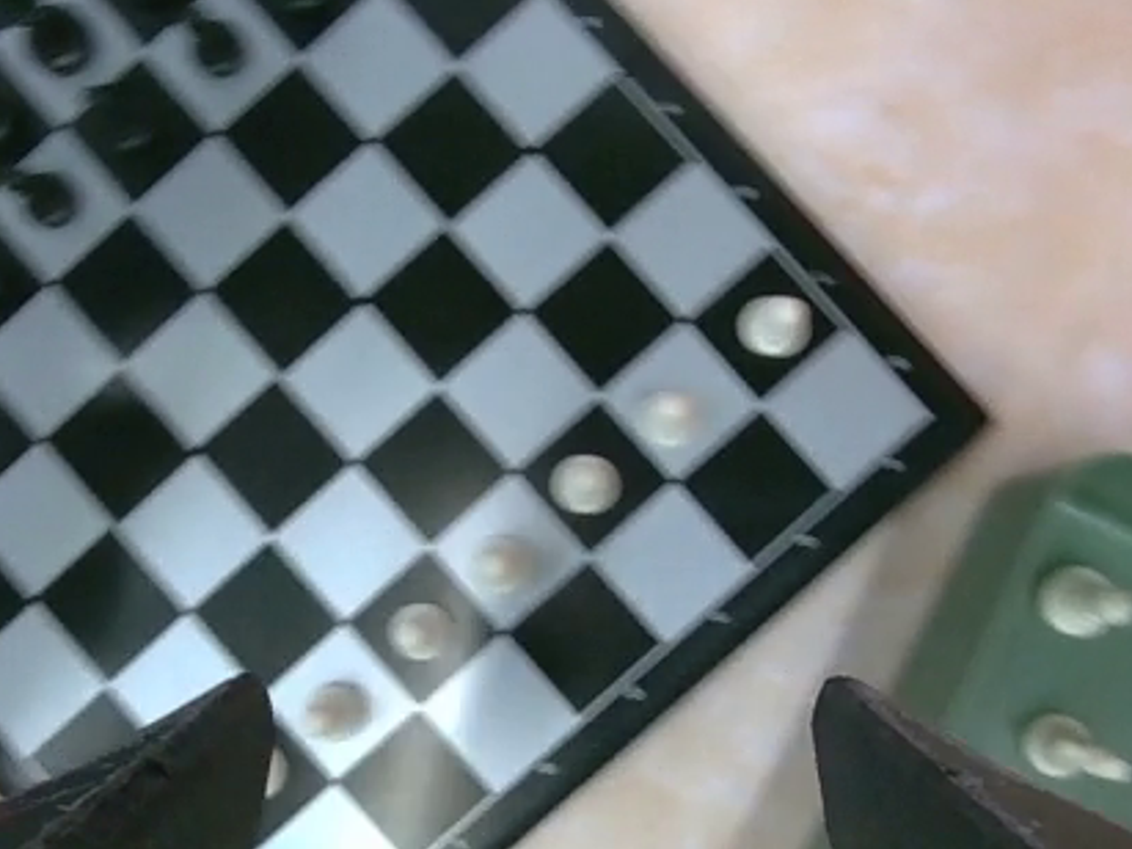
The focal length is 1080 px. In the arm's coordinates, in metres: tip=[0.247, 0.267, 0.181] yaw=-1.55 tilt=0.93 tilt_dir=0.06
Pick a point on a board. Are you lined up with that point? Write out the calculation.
Board: pixel (285, 299)
Spot straight below the gripper: (576, 660)
Error right in the picture ≈ -0.082 m
Error up in the picture ≈ 0.100 m
Picture right, in the arm's axes = (cos(yaw), sin(yaw)) = (cos(-1.55), sin(-1.55)) = (0.021, -1.000)
Picture up, in the arm's axes = (-sin(yaw), cos(yaw)) = (1.000, 0.021)
Move = error right × picture right + error up × picture up = -0.082 × (0.021, -1.000) + 0.100 × (1.000, 0.021) = (0.098, 0.084) m
Target = tip + move = (0.247, 0.267) + (0.098, 0.084) = (0.345, 0.351) m
Distance to move = √(0.098² + 0.084²) = 0.129 m
Lined up (within 0.02 m)? 0.129 ≥ 0.02, so no
